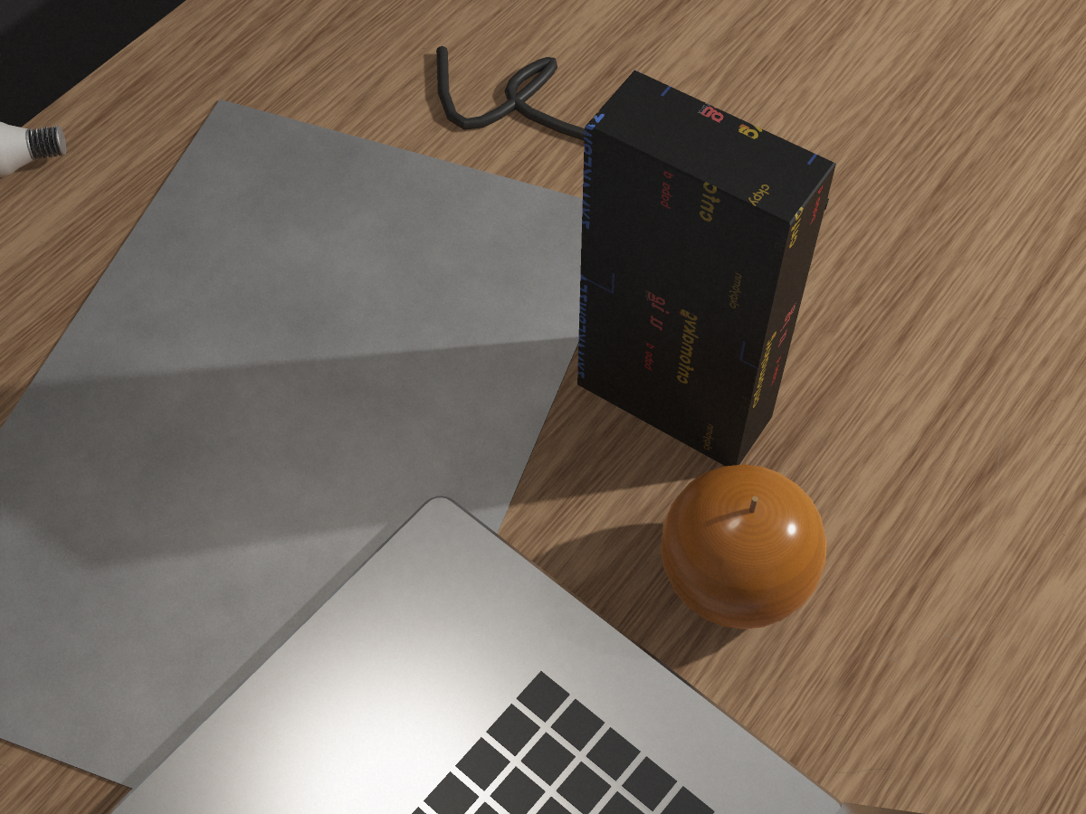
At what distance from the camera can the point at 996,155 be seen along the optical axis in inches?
30.16

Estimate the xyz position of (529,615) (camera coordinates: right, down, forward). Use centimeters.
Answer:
(-0.6, 9.1, 60.7)

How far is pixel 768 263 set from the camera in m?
0.53

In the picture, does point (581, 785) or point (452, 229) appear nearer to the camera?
point (581, 785)

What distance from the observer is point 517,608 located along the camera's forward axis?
1.999 feet

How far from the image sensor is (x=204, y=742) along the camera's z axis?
57.8cm

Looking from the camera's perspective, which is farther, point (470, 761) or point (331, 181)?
point (331, 181)

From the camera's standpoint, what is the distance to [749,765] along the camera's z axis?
57.2 cm

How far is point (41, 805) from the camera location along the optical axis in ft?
1.90

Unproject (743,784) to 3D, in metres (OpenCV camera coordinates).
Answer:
(0.082, 0.154, 0.567)

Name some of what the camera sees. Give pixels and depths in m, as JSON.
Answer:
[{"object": "bulb", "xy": [28, 146], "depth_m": 0.746}]

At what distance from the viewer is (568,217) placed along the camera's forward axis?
0.74 metres

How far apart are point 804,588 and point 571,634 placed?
0.333 feet

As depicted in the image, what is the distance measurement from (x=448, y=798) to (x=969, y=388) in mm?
322

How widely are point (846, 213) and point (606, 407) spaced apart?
0.586 feet

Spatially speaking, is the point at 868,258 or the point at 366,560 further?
the point at 868,258

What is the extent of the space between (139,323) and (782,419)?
1.067ft

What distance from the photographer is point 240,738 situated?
57.9 cm
